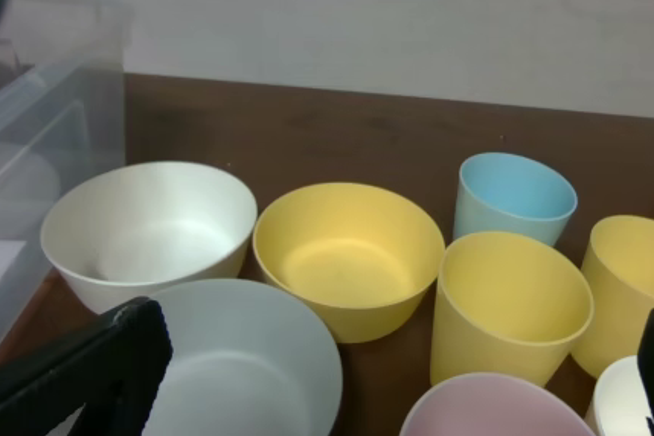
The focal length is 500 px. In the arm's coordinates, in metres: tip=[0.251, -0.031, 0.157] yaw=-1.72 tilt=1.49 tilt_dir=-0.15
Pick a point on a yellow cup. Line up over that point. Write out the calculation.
Yellow cup: pixel (514, 302)
Spot straight below the gripper: below the image
Gap right in the image ≈ 0.078 m
Gap up in the image ≈ 0.143 m
Image right, in the arm's axes = (cos(yaw), sin(yaw)) = (cos(-1.72), sin(-1.72)) = (-0.149, -0.989)
Image up, in the arm's axes = (-sin(yaw), cos(yaw)) = (0.989, -0.149)
Move = gap right · image right + gap up · image up = 0.078 · (-0.149, -0.989) + 0.143 · (0.989, -0.149) = (0.130, -0.098) m
Goal = tip + move = (0.251, -0.031) + (0.130, -0.098) = (0.381, -0.129) m
Length of the move = √(0.130² + (-0.098)²) = 0.163 m
Already lined up (within 0.02 m)? 0.163 ≥ 0.02, so no
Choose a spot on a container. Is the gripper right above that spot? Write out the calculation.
Container: pixel (20, 110)
Spot straight below the gripper: below the image
Gap right in the image ≈ -0.176 m
Gap up in the image ≈ 0.146 m
Image right, in the arm's axes = (cos(yaw), sin(yaw)) = (cos(-1.72), sin(-1.72)) = (-0.149, -0.989)
Image up, in the arm's axes = (-sin(yaw), cos(yaw)) = (0.989, -0.149)
Move = gap right · image right + gap up · image up = -0.176 · (-0.149, -0.989) + 0.146 · (0.989, -0.149) = (0.171, 0.152) m
Goal = tip + move = (0.251, -0.031) + (0.171, 0.152) = (0.422, 0.121) m
Length of the move = √(0.171² + 0.152²) = 0.229 m
Lined up (within 0.02 m)? 0.229 ≥ 0.02, so no
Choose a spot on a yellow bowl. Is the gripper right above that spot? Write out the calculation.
Yellow bowl: pixel (348, 243)
Spot straight below the gripper: below the image
Gap right in the image ≈ -0.023 m
Gap up in the image ≈ 0.226 m
Image right, in the arm's axes = (cos(yaw), sin(yaw)) = (cos(-1.72), sin(-1.72)) = (-0.149, -0.989)
Image up, in the arm's axes = (-sin(yaw), cos(yaw)) = (0.989, -0.149)
Move = gap right · image right + gap up · image up = -0.023 · (-0.149, -0.989) + 0.226 · (0.989, -0.149) = (0.227, -0.011) m
Goal = tip + move = (0.251, -0.031) + (0.227, -0.011) = (0.478, -0.042) m
Length of the move = √(0.227² + (-0.011)²) = 0.227 m
Lined up (within 0.02 m)? 0.227 ≥ 0.02, so no
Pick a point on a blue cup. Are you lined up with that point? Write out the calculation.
Blue cup: pixel (517, 197)
Spot straight below the gripper: below the image
Gap right in the image ≈ 0.094 m
Gap up in the image ≈ 0.233 m
Image right, in the arm's axes = (cos(yaw), sin(yaw)) = (cos(-1.72), sin(-1.72)) = (-0.149, -0.989)
Image up, in the arm's axes = (-sin(yaw), cos(yaw)) = (0.989, -0.149)
Move = gap right · image right + gap up · image up = 0.094 · (-0.149, -0.989) + 0.233 · (0.989, -0.149) = (0.216, -0.128) m
Goal = tip + move = (0.251, -0.031) + (0.216, -0.128) = (0.467, -0.159) m
Length of the move = √(0.216² + (-0.128)²) = 0.251 m
Lined up (within 0.02 m)? 0.251 ≥ 0.02, so no
